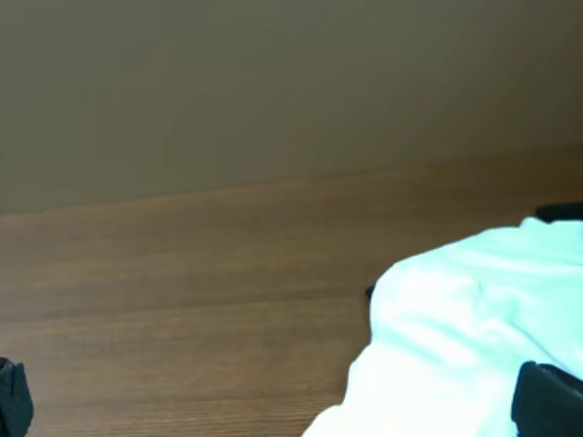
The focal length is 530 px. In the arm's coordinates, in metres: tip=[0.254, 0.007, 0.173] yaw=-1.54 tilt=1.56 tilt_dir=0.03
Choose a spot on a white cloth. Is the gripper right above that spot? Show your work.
White cloth: at (539, 289)
Spot straight below the gripper: below the picture
Error right in the picture ≈ 0.164 m
Error up in the picture ≈ 0.235 m
Picture right, in the arm's axes = (cos(yaw), sin(yaw)) = (cos(-1.54), sin(-1.54)) = (0.031, -1.000)
Picture up, in the arm's axes = (-sin(yaw), cos(yaw)) = (1.000, 0.031)
Move = error right · picture right + error up · picture up = 0.164 · (0.031, -1.000) + 0.235 · (1.000, 0.031) = (0.240, -0.157) m
Target = tip + move = (0.254, 0.007) + (0.240, -0.157) = (0.494, -0.150) m
Distance to move = √(0.240² + (-0.157)²) = 0.287 m
Lined up (within 0.02 m)? 0.287 ≥ 0.02, so no
